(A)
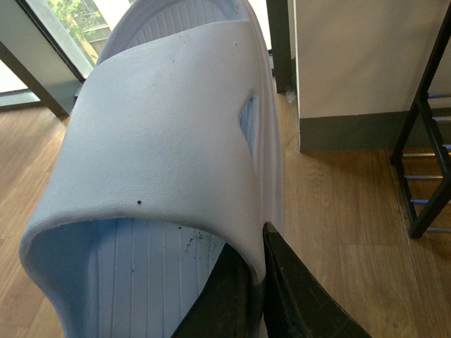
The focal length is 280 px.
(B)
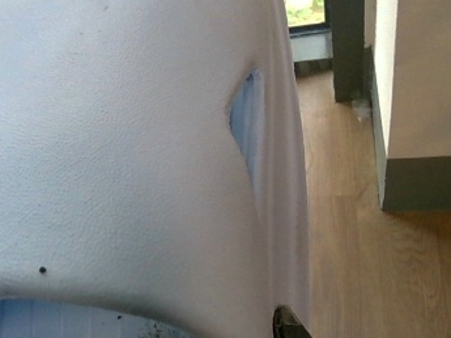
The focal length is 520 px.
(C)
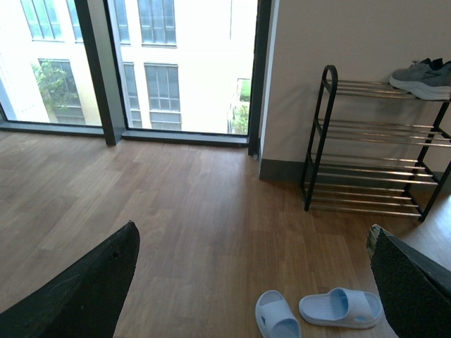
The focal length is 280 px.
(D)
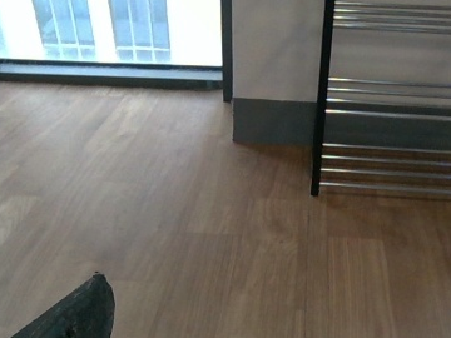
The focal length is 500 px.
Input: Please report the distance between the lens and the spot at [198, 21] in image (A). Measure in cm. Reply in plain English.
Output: The estimated depth of the spot at [198, 21] in image (A) from the camera is 15.1 centimeters.
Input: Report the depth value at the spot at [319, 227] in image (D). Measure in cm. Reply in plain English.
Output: The depth of the spot at [319, 227] in image (D) is 93.9 centimeters.
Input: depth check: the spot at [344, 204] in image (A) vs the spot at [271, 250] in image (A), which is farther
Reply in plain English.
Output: Of the spot at [344, 204] in image (A) and the spot at [271, 250] in image (A), the one sitting further away is the spot at [344, 204] in image (A).
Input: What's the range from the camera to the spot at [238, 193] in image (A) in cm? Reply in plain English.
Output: The estimated depth of the spot at [238, 193] in image (A) from the camera is 7.6 centimeters.
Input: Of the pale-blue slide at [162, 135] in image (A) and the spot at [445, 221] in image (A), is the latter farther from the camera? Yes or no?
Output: yes
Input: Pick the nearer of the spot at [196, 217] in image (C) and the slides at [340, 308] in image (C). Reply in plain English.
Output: Looking at the spot at [196, 217] in image (C) and the slides at [340, 308] in image (C), the camera sits closer to the slides at [340, 308] in image (C).
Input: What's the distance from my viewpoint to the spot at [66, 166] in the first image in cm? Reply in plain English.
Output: The depth of the spot at [66, 166] in the first image is 8.0 centimeters.
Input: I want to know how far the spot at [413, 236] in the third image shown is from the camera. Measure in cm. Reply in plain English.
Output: The spot at [413, 236] in the third image shown sits 94.4 centimeters from the camera.
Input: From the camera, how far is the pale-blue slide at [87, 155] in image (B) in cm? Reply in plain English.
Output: Relative to the camera, the pale-blue slide at [87, 155] in image (B) sits at a depth of 7.4 centimeters.
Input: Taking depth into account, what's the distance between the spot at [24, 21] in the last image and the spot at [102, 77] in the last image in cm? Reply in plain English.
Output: Straight-line distance, the spot at [24, 21] in the last image to the spot at [102, 77] in the last image: 35.5 centimeters.
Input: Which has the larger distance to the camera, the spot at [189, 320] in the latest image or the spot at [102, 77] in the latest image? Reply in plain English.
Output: Between the spot at [189, 320] in the latest image and the spot at [102, 77] in the latest image, the one lying at greater depth is the spot at [102, 77] in the latest image.
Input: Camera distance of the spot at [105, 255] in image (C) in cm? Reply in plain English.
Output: Looking through the camera, the spot at [105, 255] in image (C) is about 7.9 centimeters away.
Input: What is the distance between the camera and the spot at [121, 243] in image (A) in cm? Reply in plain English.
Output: From the lens, the spot at [121, 243] in image (A) is about 12.5 centimeters away.
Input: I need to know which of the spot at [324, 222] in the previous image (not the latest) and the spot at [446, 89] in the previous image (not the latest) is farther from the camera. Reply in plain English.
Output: Comparing the spot at [324, 222] in the previous image (not the latest) with the spot at [446, 89] in the previous image (not the latest), the object at greater depth is the spot at [324, 222] in the previous image (not the latest).
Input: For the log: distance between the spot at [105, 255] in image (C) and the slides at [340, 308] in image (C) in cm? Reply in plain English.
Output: The direct distance between the spot at [105, 255] in image (C) and the slides at [340, 308] in image (C) works out to 79.0 centimeters.
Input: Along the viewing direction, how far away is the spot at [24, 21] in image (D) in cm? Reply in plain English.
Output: In camera coordinates, the spot at [24, 21] in image (D) has a depth of 172.9 centimeters.
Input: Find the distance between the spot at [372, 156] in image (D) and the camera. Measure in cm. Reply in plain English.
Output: The range from the camera to the spot at [372, 156] in image (D) is 116.5 centimeters.
